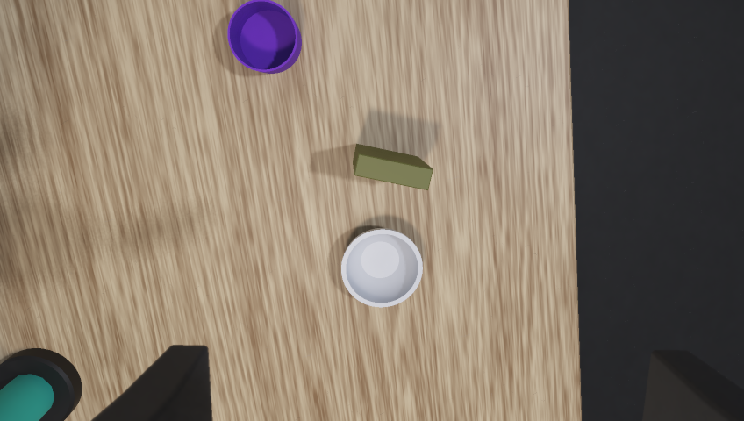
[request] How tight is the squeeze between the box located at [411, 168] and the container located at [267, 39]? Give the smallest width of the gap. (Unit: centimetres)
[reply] 10.0
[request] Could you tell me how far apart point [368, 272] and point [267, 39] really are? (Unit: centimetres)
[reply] 26.1
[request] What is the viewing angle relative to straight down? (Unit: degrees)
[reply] 13
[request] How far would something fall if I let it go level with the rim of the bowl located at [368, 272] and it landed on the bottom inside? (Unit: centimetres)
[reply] 3.0
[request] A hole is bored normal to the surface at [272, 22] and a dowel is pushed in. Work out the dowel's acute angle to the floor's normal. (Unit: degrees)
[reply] 0
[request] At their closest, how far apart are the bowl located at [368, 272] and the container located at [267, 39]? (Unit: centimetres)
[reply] 17.8
